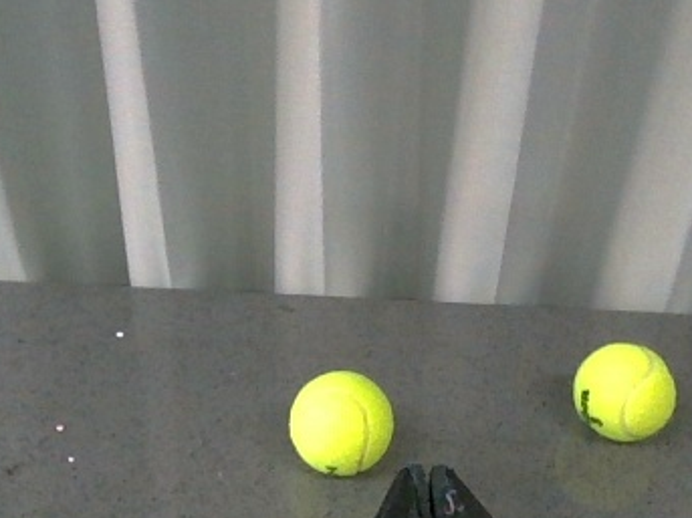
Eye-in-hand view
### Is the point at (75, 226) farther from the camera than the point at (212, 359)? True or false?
True.

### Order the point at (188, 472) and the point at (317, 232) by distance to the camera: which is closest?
The point at (188, 472).

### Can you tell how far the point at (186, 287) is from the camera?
Approximately 29.2 inches.

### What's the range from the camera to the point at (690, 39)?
Approximately 25.1 inches.

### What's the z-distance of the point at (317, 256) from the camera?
Approximately 28.3 inches.

